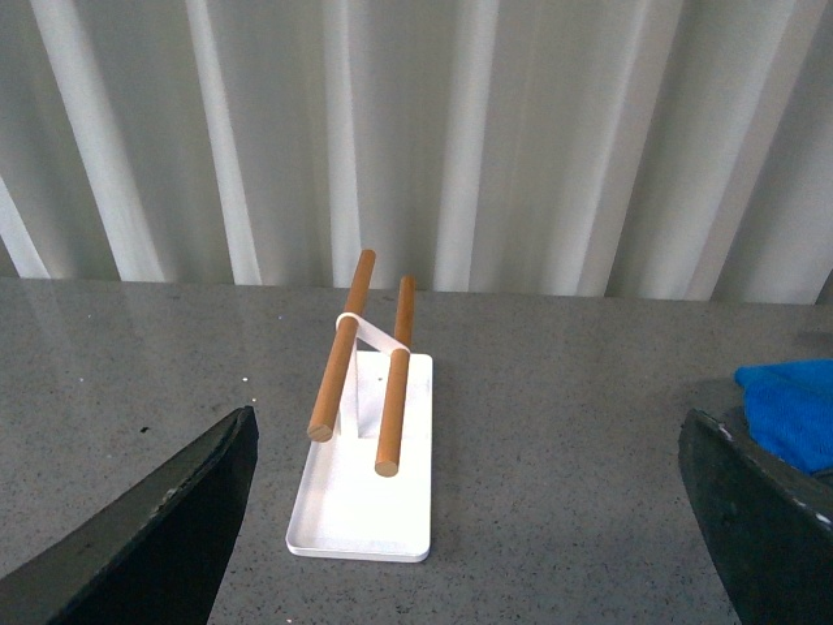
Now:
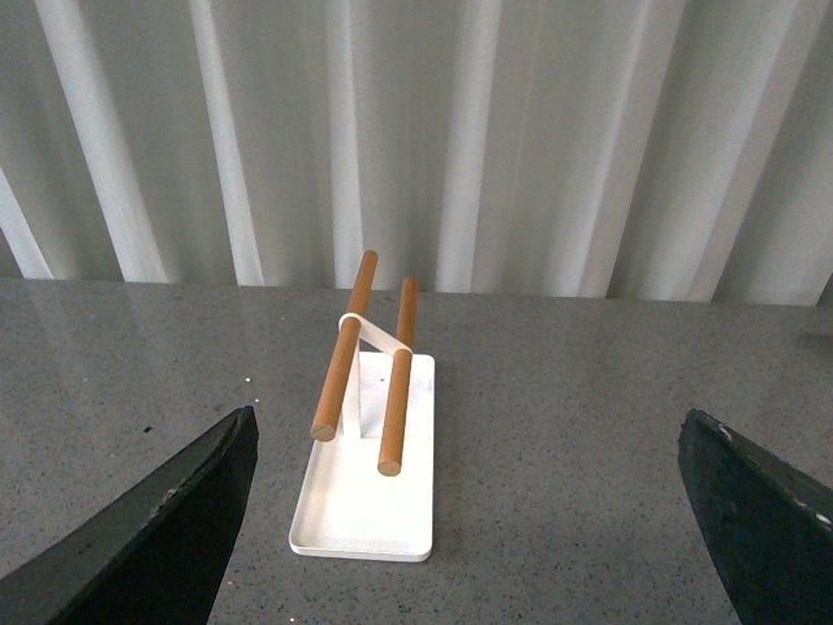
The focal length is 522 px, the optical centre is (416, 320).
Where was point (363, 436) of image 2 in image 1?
[361, 436]
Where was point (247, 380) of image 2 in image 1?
[245, 380]
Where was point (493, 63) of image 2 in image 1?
[491, 61]
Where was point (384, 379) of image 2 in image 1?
[382, 378]
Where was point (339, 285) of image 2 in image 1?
[336, 284]
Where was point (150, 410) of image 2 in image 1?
[147, 410]
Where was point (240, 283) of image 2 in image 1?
[237, 282]
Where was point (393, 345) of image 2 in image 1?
[391, 345]
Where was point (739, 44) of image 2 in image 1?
[738, 42]
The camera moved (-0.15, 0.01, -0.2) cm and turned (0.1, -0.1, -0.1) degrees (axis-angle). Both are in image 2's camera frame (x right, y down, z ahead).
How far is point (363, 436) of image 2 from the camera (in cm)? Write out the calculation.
Same point in image 1: (361, 436)
Lens distortion: small
With the camera's turn undone = (361, 436) rotated by (-0.1, 0.1, 0.1) degrees = (362, 437)
Shift in x = 362 − 363 = -1 px, too small to triangulate
Estimated depth ≈ 48.5 cm
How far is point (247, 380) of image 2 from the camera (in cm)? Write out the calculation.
Same point in image 1: (245, 380)
Lens distortion: small
With the camera's turn undone = (245, 380) rotated by (-0.1, 0.1, 0.1) degrees = (246, 381)
Shift in x = 246 − 247 = -1 px, too small to triangulate
Estimated depth ≈ 55.2 cm
